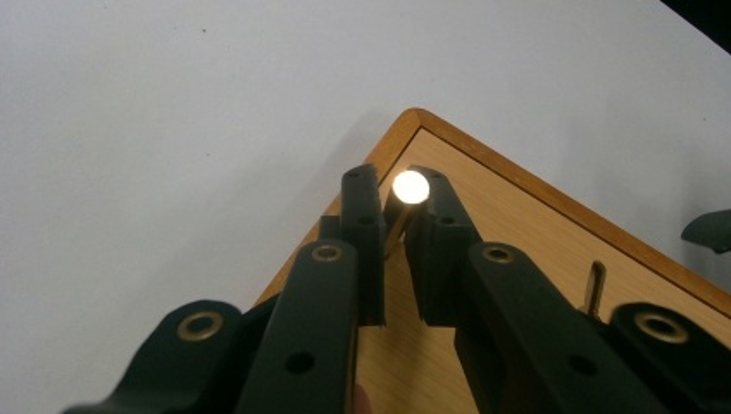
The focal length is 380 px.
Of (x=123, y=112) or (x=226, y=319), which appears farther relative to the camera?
(x=123, y=112)

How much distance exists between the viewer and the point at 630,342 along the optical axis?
2.19 inches

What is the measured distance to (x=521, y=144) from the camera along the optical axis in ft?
0.61

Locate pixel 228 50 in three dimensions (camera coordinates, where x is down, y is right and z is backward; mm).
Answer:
(-62, -54, -147)

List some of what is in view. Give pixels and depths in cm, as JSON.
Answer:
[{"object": "brass pin", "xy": [409, 188], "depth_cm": 9.2}]

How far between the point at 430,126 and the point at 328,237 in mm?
70

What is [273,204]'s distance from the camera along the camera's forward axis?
0.13 m

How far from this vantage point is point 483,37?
210mm

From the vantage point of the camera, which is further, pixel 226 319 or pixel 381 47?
pixel 381 47

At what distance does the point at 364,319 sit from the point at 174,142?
9.0 cm

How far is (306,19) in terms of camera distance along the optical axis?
168 millimetres

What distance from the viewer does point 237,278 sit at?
11.5 centimetres

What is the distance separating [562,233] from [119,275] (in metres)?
0.14

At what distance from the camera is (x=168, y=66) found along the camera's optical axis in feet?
0.44

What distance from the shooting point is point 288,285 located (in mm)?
63

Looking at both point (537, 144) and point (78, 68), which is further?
point (537, 144)

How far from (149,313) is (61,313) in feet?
0.07

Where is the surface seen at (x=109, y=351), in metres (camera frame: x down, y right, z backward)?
(0.037, -0.067, -0.097)
